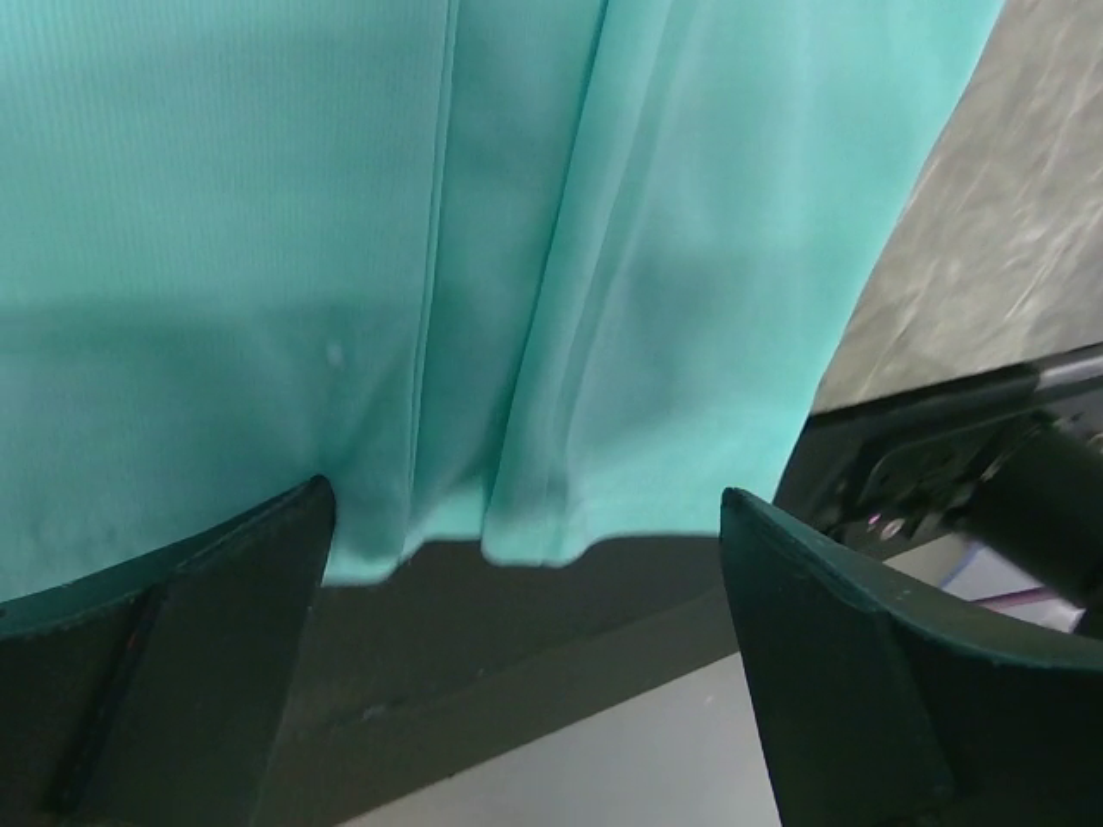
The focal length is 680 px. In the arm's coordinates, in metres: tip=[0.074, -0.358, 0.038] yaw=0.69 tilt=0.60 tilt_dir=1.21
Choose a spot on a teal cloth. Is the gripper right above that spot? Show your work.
Teal cloth: pixel (510, 267)
Going straight down, the gripper lands at: (494, 464)
Offset right in the image ≈ 0.008 m
Offset up in the image ≈ 0.045 m
Image right, in the arm's axes = (cos(yaw), sin(yaw)) = (cos(0.69), sin(0.69)) = (0.771, 0.637)
Image up, in the arm's axes = (-sin(yaw), cos(yaw)) = (-0.637, 0.771)
Move = offset right · image right + offset up · image up = 0.008 · (0.771, 0.637) + 0.045 · (-0.637, 0.771) = (-0.022, 0.040) m
New position = tip + move = (0.074, -0.358) + (-0.022, 0.040) = (0.052, -0.318) m
Distance to move = √((-0.022)² + 0.040²) = 0.046 m
Lined up (within 0.02 m)? 0.046 ≥ 0.02, so no
